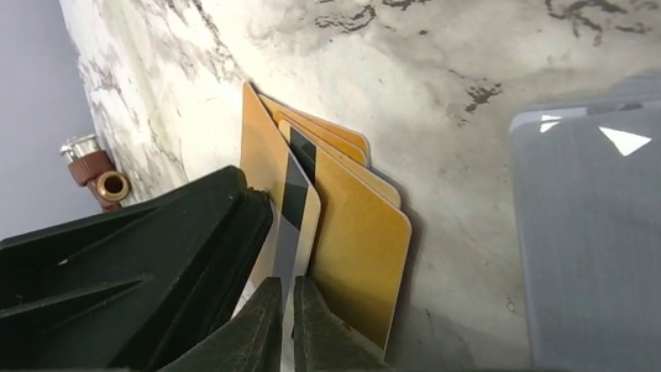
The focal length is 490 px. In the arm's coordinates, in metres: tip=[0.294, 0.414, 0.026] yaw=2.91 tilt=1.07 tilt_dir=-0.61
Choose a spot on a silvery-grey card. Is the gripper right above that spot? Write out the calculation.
Silvery-grey card: at (613, 270)
Spot straight below the gripper: (288, 286)
Gap right in the image ~ 0.082 m
Gap up in the image ~ 0.054 m
Image right, in the arm's axes = (cos(yaw), sin(yaw)) = (cos(2.91), sin(2.91)) = (-0.973, 0.230)
Image up, in the arm's axes = (-sin(yaw), cos(yaw)) = (-0.230, -0.973)
Move = gap right * image right + gap up * image up = 0.082 * (-0.973, 0.230) + 0.054 * (-0.230, -0.973) = (-0.092, -0.034) m
Target = tip + move = (0.294, 0.414) + (-0.092, -0.034) = (0.202, 0.380) m
Distance to move = sqrt((-0.092)**2 + (-0.034)**2) = 0.098 m
Lined up (within 0.02 m)? 0.098 >= 0.02, so no
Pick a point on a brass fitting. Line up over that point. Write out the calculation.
Brass fitting: at (108, 186)
Spot straight below the gripper: (288, 286)
Gap right in the image ~ -0.300 m
Gap up in the image ~ -0.090 m (measured in the arm's xy plane; from this camera angle, the point appears above the landing spot)
Image right, in the arm's axes = (cos(yaw), sin(yaw)) = (cos(2.91), sin(2.91)) = (-0.973, 0.230)
Image up, in the arm's axes = (-sin(yaw), cos(yaw)) = (-0.230, -0.973)
Move = gap right * image right + gap up * image up = -0.300 * (-0.973, 0.230) + (-0.090) * (-0.230, -0.973) = (0.313, 0.019) m
Target = tip + move = (0.294, 0.414) + (0.313, 0.019) = (0.607, 0.433) m
Distance to move = sqrt(0.313**2 + 0.019**2) = 0.314 m
Lined up to begin with (within 0.02 m)? 0.314 >= 0.02, so no
